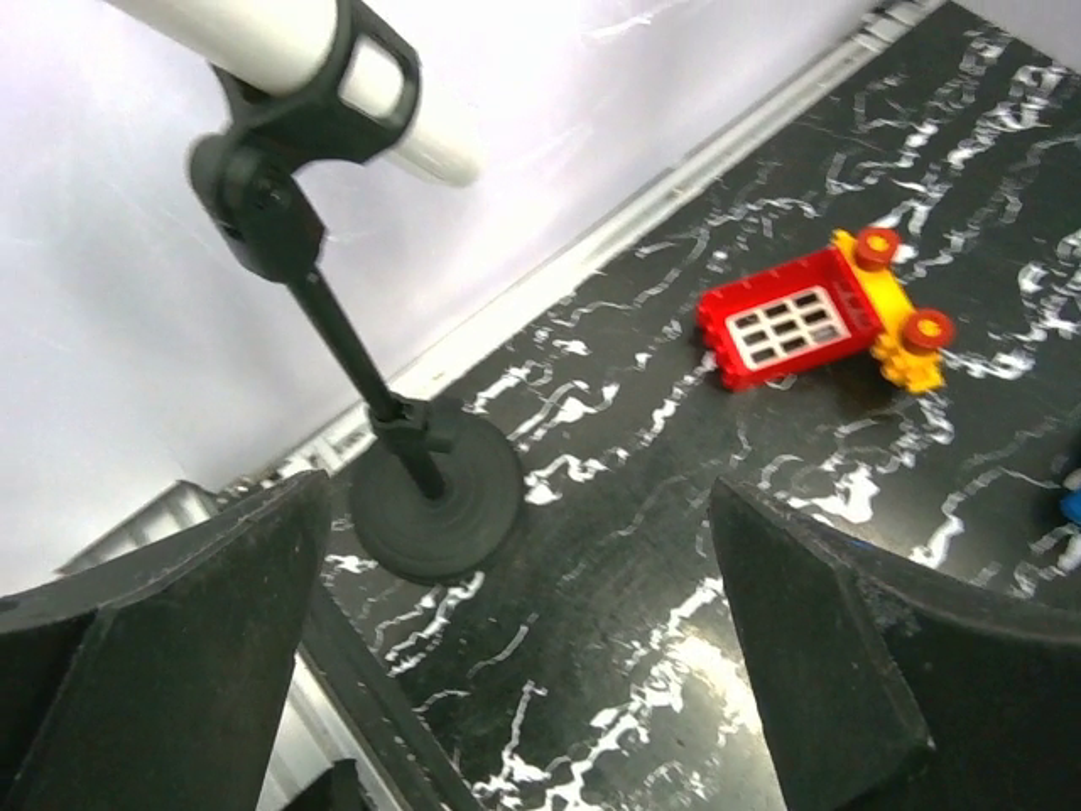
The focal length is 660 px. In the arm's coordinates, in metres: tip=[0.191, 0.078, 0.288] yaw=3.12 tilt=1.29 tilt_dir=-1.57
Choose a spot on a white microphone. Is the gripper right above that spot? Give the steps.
White microphone: pixel (272, 43)
Going straight down, the gripper lands at: (556, 624)
Gap right in the image ≈ -0.053 m
Gap up in the image ≈ 0.091 m
Image right, in the arm's axes = (cos(yaw), sin(yaw)) = (cos(3.12), sin(3.12)) = (-1.000, 0.022)
Image up, in the arm's axes = (-sin(yaw), cos(yaw)) = (-0.022, -1.000)
Move = gap right × image right + gap up × image up = -0.053 × (-1.000, 0.022) + 0.091 × (-0.022, -1.000) = (0.051, -0.092) m
New position = tip + move = (0.191, 0.078) + (0.051, -0.092) = (0.242, -0.014) m
Distance to move = √(0.051² + (-0.092)²) = 0.105 m
Lined up (within 0.02 m)? 0.105 ≥ 0.02, so no
